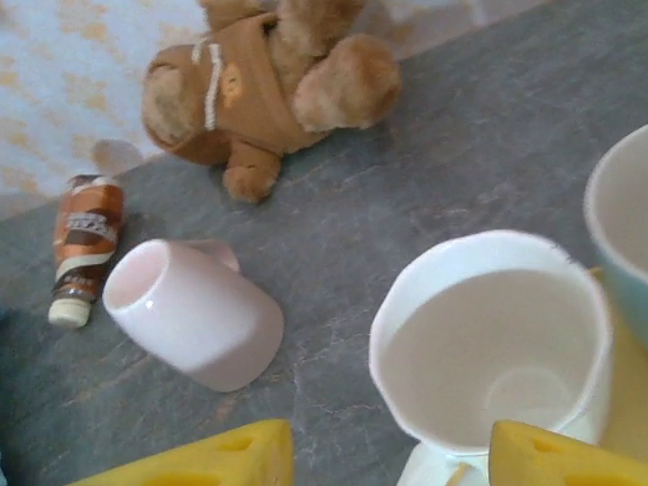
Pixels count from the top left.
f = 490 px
[request] What distance is there between the white mug @ 180,298 and the brown bottle @ 91,207?
[reply] roughly 28.9 cm
